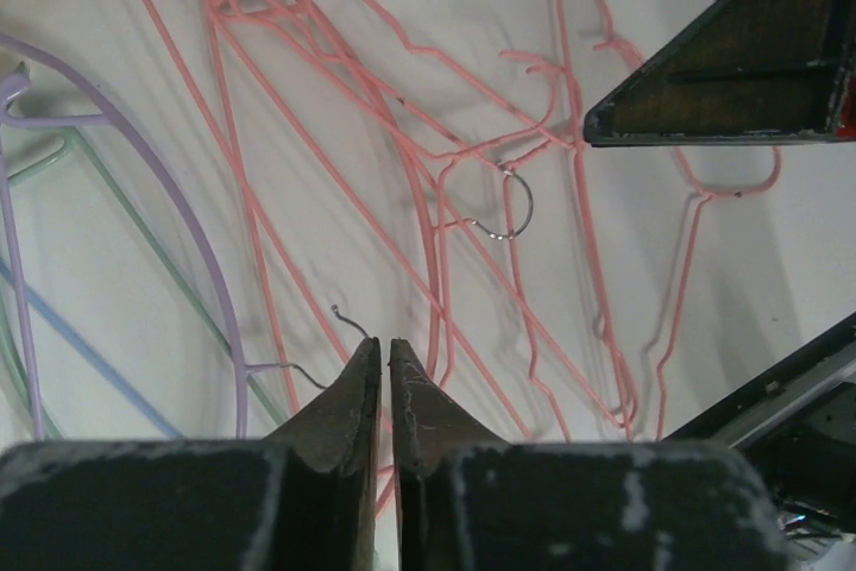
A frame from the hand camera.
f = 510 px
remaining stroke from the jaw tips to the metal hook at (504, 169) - 9 inches
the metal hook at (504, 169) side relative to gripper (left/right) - right
